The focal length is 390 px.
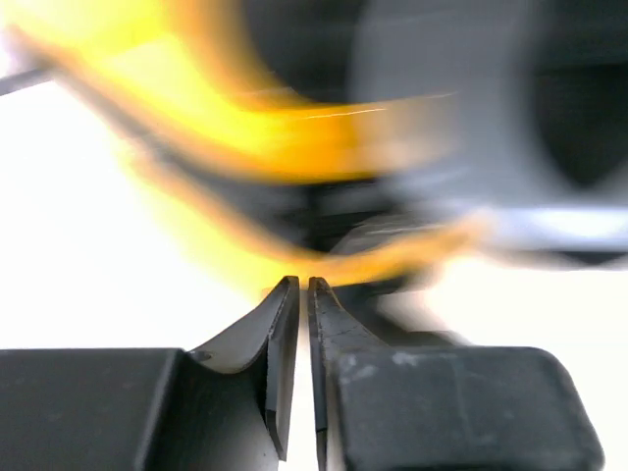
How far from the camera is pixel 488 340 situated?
0.236 m

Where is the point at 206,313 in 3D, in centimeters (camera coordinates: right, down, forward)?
(-7.7, 5.1, 26.9)

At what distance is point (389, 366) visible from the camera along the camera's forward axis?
33 millimetres

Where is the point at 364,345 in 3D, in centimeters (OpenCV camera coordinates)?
(1.0, 2.2, 8.0)

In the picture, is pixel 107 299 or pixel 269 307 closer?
pixel 269 307

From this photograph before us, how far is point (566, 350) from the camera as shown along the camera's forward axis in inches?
8.97

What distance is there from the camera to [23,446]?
0.029 meters

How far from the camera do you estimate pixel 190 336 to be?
0.260 metres

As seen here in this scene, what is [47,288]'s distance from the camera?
29.7cm

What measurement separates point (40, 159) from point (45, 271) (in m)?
0.161

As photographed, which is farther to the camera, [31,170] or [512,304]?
[31,170]

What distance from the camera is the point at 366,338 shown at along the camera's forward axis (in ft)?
0.280

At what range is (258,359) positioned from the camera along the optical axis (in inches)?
2.75

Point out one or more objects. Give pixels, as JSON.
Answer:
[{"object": "luggage", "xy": [264, 128]}]

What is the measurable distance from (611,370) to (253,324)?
23.0 centimetres

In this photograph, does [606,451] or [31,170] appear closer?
[606,451]

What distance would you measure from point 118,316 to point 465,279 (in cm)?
24.8

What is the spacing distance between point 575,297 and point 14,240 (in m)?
0.444
